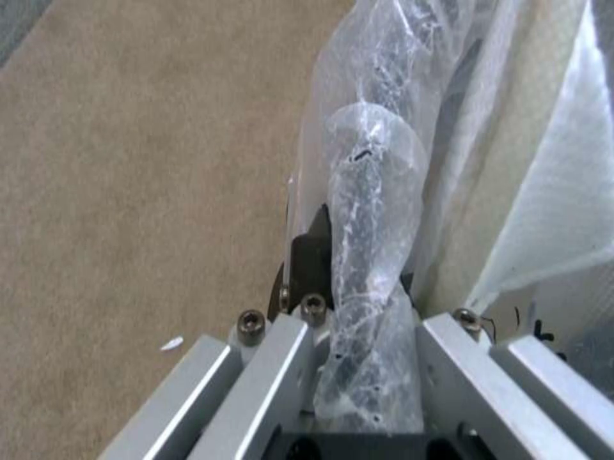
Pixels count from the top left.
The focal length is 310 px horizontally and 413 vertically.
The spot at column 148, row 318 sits 16.0 in from the camera.
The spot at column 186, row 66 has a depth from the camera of 23.3 in.
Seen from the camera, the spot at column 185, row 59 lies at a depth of 23.5 in.
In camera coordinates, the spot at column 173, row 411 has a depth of 2.6 in.
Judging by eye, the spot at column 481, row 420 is 2.7 in from the camera.
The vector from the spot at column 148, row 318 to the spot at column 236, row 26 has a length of 19.1 in.
